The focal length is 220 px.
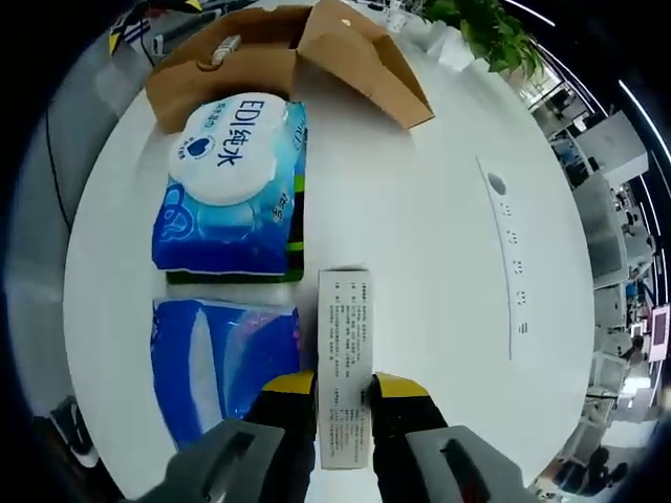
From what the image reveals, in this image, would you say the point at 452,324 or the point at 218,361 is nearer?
the point at 218,361

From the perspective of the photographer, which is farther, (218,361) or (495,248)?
(495,248)

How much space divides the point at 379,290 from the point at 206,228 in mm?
136

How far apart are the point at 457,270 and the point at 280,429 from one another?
20.8cm

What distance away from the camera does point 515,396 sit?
0.203 meters

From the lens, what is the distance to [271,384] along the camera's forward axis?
9.2cm

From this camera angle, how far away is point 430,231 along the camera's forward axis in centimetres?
20.5

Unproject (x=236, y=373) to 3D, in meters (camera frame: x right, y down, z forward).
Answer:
(-0.055, 0.052, 0.093)

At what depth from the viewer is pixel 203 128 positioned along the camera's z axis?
0.323 ft

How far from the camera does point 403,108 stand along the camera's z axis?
0.178 m

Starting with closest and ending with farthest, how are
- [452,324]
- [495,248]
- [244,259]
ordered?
[244,259]
[452,324]
[495,248]

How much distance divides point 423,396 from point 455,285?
150 mm

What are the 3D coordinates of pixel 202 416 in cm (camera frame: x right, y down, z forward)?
(-7.6, 7.7, 8.0)

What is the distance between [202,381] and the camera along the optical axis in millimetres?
85

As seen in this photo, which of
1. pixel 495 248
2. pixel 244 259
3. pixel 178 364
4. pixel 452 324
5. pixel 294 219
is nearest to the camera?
pixel 178 364

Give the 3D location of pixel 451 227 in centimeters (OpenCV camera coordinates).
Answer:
(11.2, -4.5, 21.4)

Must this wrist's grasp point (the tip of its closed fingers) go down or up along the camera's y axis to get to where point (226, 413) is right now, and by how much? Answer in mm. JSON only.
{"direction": "down", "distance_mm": 18}

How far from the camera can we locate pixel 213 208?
0.099 meters

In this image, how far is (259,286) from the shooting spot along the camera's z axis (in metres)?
0.158

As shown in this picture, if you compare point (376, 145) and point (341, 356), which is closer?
point (341, 356)

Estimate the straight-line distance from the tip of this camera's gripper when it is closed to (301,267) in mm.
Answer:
77

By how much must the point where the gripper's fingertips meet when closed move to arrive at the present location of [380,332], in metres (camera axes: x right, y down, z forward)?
(0.017, -0.005, 0.046)

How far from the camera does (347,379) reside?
3.87 inches

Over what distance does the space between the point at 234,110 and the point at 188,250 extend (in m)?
0.101

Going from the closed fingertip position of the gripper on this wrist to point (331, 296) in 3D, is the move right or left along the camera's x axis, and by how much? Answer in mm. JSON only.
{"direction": "left", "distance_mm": 18}

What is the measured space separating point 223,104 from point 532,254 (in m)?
0.419

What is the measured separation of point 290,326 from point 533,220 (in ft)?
1.338
